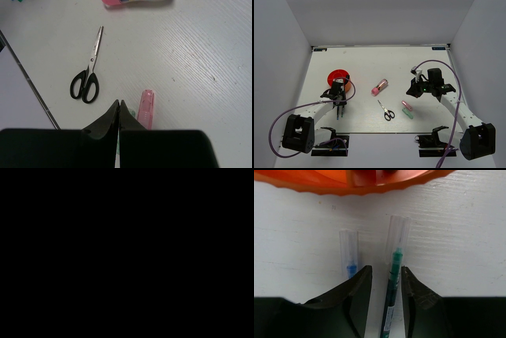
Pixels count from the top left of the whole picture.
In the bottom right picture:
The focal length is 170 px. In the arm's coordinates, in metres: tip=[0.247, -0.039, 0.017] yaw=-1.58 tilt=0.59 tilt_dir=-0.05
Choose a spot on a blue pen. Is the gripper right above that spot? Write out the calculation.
Blue pen: at (349, 255)
Where the gripper would land: (386, 266)
Offset right in the image ≈ -0.033 m
Offset up in the image ≈ 0.011 m
Image right, in the arm's axes = (cos(yaw), sin(yaw)) = (cos(-1.58), sin(-1.58)) = (-0.009, -1.000)
Image up, in the arm's axes = (-sin(yaw), cos(yaw)) = (1.000, -0.009)
Move = offset right × image right + offset up × image up = -0.033 × (-0.009, -1.000) + 0.011 × (1.000, -0.009) = (0.011, 0.033) m
Target = tip + move = (0.247, -0.039) + (0.011, 0.033) = (0.258, -0.006) m
Length of the move = √(0.011² + 0.033²) = 0.035 m
Lined up (within 0.02 m)? 0.035 ≥ 0.02, so no
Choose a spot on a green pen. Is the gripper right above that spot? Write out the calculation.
Green pen: at (392, 293)
Where the gripper would land: (386, 266)
Offset right in the image ≈ 0.005 m
Offset up in the image ≈ -0.024 m
Image right, in the arm's axes = (cos(yaw), sin(yaw)) = (cos(-1.58), sin(-1.58)) = (-0.009, -1.000)
Image up, in the arm's axes = (-sin(yaw), cos(yaw)) = (1.000, -0.009)
Move = offset right × image right + offset up × image up = 0.005 × (-0.009, -1.000) + (-0.024) × (1.000, -0.009) = (-0.024, -0.005) m
Target = tip + move = (0.247, -0.039) + (-0.024, -0.005) = (0.223, -0.044) m
Length of the move = √((-0.024)² + (-0.005)²) = 0.025 m
Lined up (within 0.02 m)? 0.025 ≥ 0.02, so no
